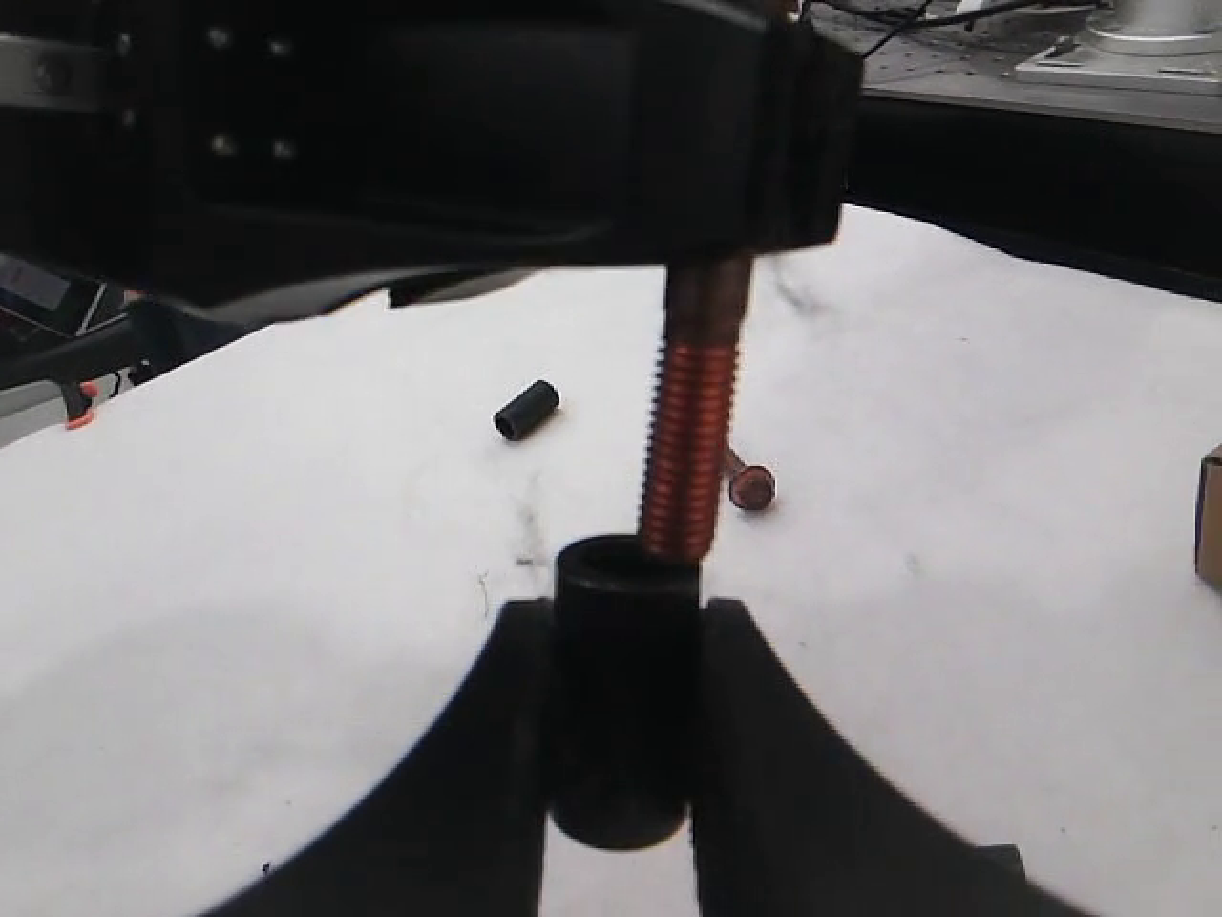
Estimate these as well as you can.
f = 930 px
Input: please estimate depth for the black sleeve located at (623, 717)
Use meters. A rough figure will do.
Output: 0.11 m.
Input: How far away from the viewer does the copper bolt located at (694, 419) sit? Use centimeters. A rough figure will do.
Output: 11 cm.
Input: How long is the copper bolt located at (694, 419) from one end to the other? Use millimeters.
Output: 35 mm.
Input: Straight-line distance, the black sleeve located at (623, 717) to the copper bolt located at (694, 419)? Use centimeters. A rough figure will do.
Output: 3 cm.
